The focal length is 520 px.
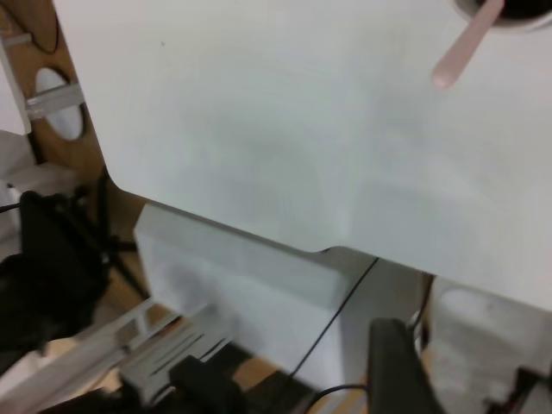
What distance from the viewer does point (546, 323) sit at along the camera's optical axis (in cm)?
80.1

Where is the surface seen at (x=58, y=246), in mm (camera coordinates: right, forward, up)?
(-773, 1917, -126)

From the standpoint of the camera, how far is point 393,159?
19.65 inches

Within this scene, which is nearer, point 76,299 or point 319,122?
point 319,122

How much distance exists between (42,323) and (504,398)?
1549 mm

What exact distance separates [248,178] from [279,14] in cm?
20.5

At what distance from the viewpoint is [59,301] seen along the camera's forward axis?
1.951m

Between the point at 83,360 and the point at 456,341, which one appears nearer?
the point at 456,341

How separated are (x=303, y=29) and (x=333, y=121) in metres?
0.091

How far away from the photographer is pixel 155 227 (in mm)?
1314

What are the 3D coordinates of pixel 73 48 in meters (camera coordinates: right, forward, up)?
(-0.280, 0.751, 0.231)

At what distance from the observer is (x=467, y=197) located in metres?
0.470

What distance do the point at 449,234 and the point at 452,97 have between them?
5.19 inches

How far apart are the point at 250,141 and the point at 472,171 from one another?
0.254 m

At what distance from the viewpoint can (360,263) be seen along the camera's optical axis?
993 millimetres

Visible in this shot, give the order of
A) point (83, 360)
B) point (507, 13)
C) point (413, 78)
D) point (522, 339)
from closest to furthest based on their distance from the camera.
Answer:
point (507, 13) → point (413, 78) → point (522, 339) → point (83, 360)

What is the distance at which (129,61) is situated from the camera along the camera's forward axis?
0.679 metres

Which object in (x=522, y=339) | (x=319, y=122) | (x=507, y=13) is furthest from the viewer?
(x=522, y=339)

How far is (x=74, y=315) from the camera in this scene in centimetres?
195.6

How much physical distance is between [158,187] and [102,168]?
1.582 m

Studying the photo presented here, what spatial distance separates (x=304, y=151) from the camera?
0.565 m

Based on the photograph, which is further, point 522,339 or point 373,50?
point 522,339

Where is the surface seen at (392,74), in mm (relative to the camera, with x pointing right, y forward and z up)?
(106, 460, 120)
